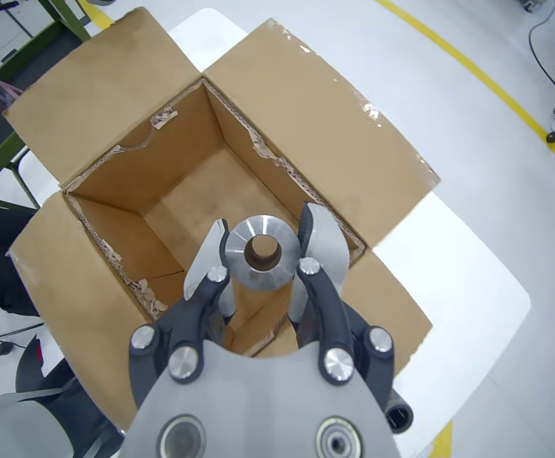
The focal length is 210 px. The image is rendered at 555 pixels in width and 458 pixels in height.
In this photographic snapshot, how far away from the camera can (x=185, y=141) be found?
0.33m

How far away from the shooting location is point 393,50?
1260 millimetres

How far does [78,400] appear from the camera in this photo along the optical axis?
53.4cm

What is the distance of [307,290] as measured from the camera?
83 mm

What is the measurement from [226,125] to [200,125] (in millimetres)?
43

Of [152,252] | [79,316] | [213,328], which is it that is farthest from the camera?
[152,252]

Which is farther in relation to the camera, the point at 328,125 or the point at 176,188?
the point at 176,188

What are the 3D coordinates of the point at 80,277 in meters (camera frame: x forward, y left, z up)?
(0.223, 0.215, -0.070)

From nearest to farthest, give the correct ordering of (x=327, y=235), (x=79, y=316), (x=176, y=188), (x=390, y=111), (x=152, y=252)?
(x=327, y=235), (x=79, y=316), (x=152, y=252), (x=176, y=188), (x=390, y=111)

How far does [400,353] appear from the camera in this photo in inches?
8.40

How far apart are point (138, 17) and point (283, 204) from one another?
1.089 ft

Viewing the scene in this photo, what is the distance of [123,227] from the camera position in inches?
11.88

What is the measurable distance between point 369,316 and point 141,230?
35.8cm

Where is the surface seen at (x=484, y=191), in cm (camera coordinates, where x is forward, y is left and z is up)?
(107.3, -122.6, 14.3)

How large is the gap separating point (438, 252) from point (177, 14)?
178.3 centimetres

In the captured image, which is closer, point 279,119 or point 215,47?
point 279,119

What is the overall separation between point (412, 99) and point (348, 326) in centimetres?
158.4

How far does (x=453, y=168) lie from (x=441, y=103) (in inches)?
17.11

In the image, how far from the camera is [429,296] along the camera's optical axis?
364 millimetres

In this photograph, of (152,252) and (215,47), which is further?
(215,47)

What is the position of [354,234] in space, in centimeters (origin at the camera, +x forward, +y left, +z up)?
(23.2, -9.6, -2.0)

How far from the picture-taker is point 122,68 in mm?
242

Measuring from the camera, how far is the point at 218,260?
3.77 inches
